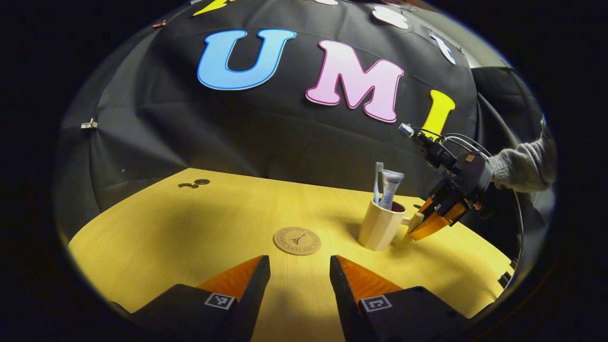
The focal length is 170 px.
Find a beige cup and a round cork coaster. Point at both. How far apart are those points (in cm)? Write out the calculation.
Beige cup: pixel (380, 225), depth ~ 29.1 cm
Round cork coaster: pixel (297, 241), depth ~ 30.3 cm
Offset in the image plane ~ 16.3 cm
Depth offset = 30.3 - 29.1 = 1.2 cm
Distance = sqrt(offset in the image plane**2 + depth offset**2) = sqrt(16.3**2 + 1.2**2) = 16.3 cm
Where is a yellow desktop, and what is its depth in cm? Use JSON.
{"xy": [188, 227], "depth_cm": 26.3}
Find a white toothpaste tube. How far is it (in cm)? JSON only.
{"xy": [390, 187], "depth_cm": 31.5}
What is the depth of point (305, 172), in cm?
62.5
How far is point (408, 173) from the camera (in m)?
0.651
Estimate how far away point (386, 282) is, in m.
0.091
